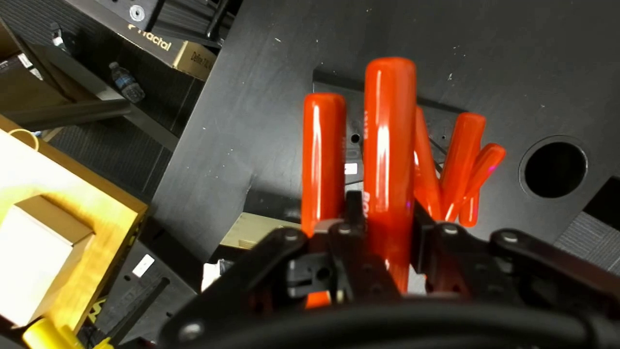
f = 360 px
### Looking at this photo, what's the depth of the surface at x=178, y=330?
Approx. 0.082 metres.

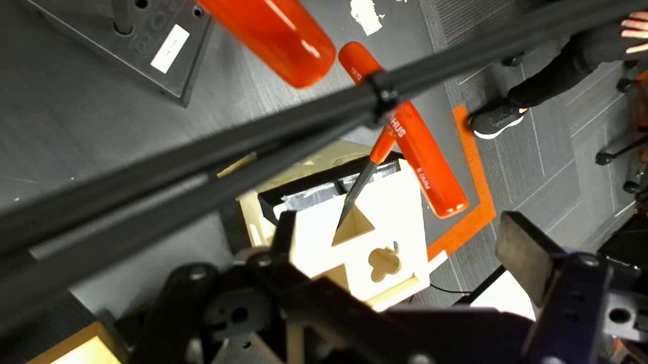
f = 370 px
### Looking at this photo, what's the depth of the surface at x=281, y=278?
Approx. 0.105 metres.

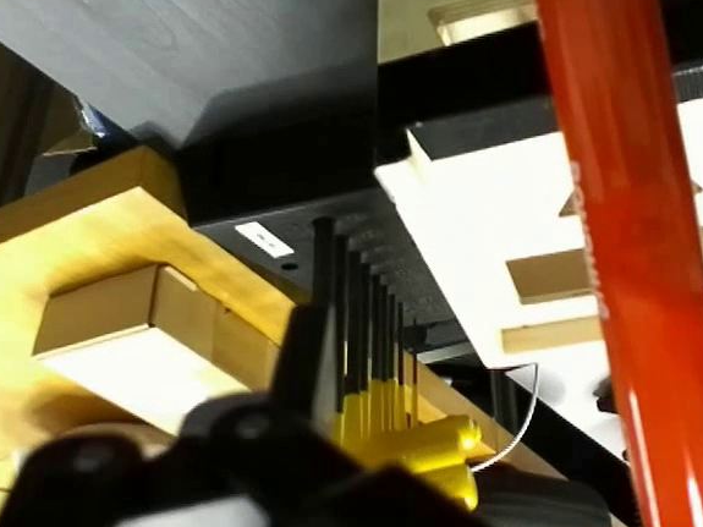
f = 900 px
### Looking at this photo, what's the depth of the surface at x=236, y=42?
Approx. 0.420 metres.

